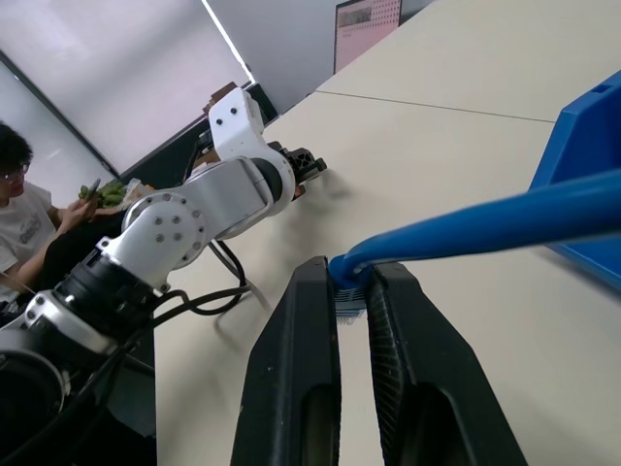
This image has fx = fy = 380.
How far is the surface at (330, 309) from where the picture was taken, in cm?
I'd estimate 7.4cm.
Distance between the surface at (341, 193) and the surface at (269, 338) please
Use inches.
Around 13.5in.
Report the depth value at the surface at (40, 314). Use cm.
I'd say 24.6cm.
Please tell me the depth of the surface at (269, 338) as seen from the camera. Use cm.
6.8cm from the camera.
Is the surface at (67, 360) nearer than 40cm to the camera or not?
yes
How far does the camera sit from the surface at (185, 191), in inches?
It's roughly 10.9in from the lens.
